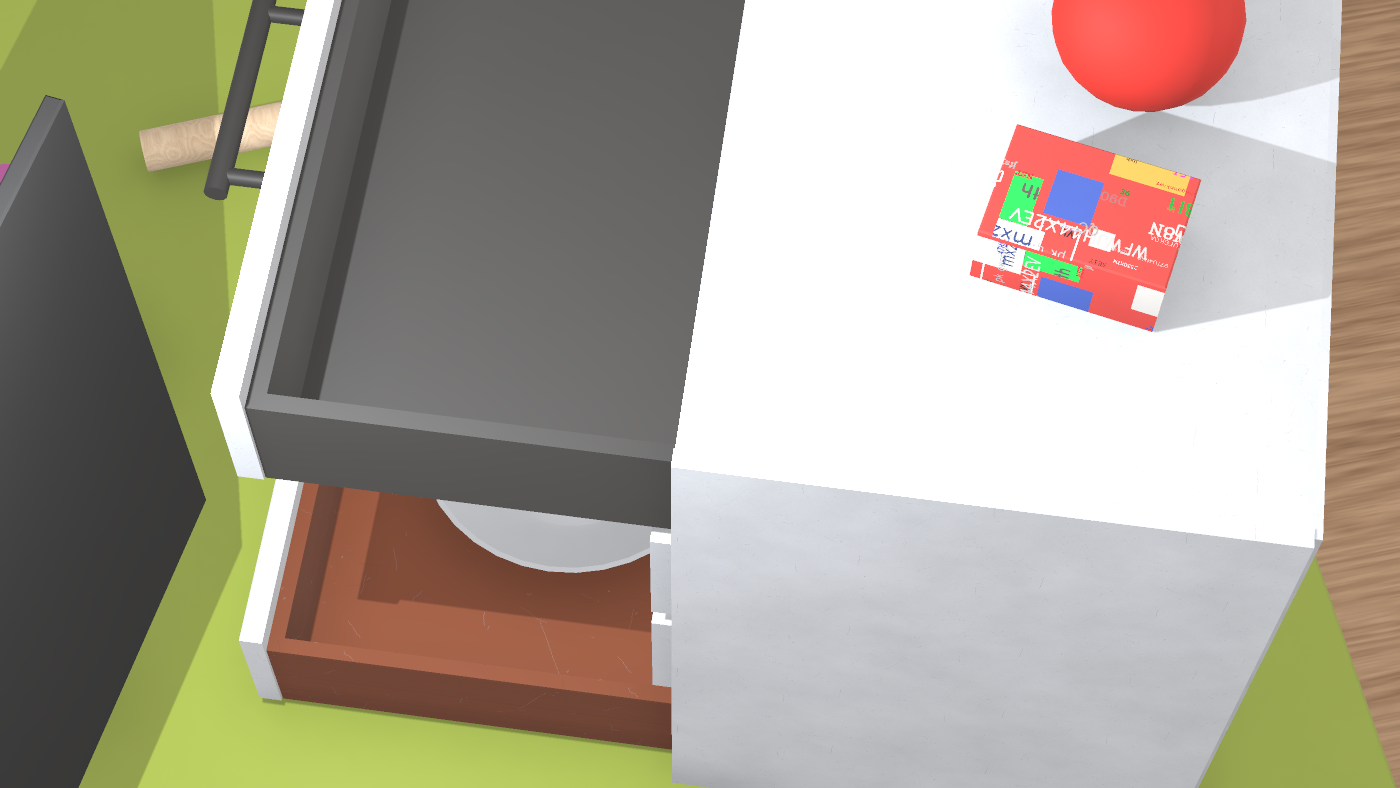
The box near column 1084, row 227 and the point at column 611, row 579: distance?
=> 0.46 m
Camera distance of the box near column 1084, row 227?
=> 1.14 m
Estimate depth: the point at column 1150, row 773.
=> 1.36 m
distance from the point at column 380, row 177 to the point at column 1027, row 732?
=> 0.41 m
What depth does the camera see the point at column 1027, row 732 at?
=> 1.34 m
